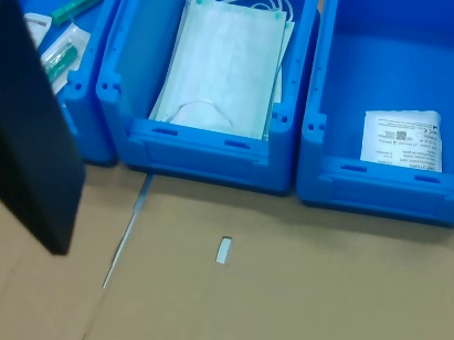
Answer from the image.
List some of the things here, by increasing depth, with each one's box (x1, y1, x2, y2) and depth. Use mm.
1. white gauze package: [360, 111, 442, 172], 602 mm
2. white paper packet: [24, 12, 52, 49], 688 mm

